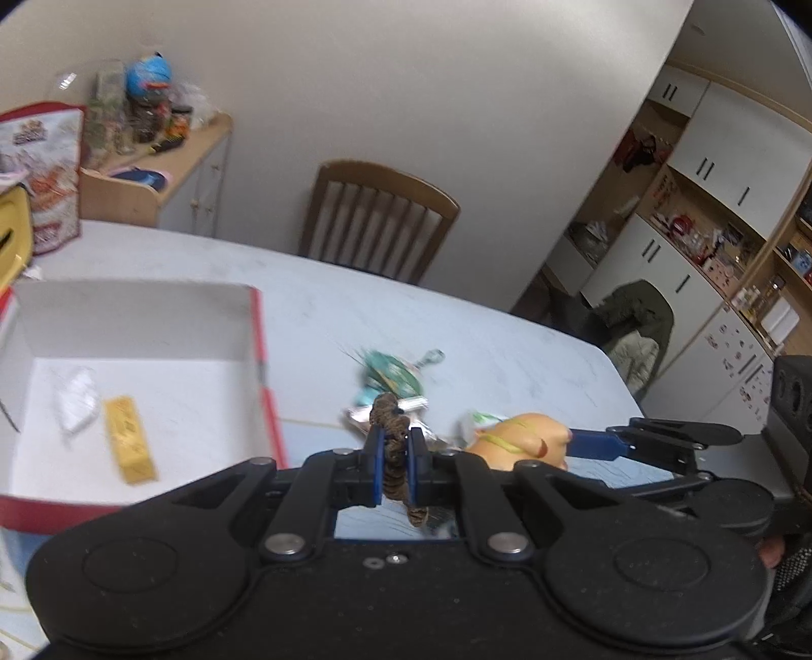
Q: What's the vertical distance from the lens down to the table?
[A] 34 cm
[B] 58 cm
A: A
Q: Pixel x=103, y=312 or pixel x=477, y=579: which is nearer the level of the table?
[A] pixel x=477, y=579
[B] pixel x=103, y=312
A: B
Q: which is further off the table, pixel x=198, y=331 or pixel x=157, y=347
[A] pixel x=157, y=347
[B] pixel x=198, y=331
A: B
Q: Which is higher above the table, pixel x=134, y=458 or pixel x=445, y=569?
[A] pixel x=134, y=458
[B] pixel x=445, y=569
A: B
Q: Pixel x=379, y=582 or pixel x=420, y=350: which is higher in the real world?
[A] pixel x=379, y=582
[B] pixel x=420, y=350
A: A
